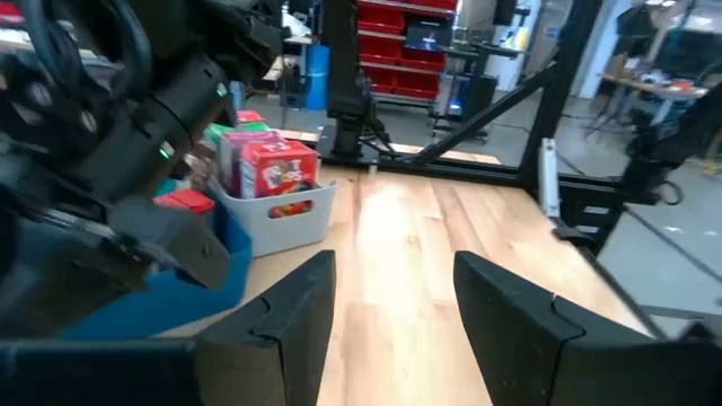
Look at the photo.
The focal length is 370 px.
Is the gap between the camera and point (37,262) smaller than 10 centimeters? -> no
Camera distance of point (176,93)? -> 20.9 centimeters
How far does point (238,162) lie from the point of view of this shot? -> 40.4 centimeters
Depth comparison between point (304,139) and point (645,268): which is farther? -> point (645,268)
Out of point (199,19) and point (601,199), which is closer in? -> point (199,19)
